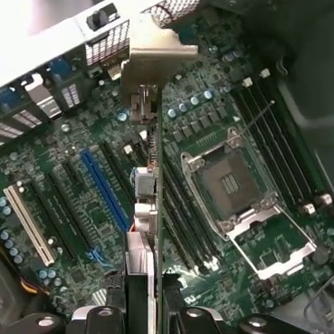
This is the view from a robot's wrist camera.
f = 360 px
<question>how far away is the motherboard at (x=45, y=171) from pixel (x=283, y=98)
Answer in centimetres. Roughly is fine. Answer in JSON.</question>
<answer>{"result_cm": 26}</answer>
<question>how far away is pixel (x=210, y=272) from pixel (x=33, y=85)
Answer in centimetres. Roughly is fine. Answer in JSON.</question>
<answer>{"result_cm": 26}</answer>
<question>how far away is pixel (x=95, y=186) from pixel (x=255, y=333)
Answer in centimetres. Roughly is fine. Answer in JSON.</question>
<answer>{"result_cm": 28}</answer>
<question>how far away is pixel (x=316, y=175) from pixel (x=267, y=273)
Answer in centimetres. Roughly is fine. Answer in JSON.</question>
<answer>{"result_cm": 13}</answer>
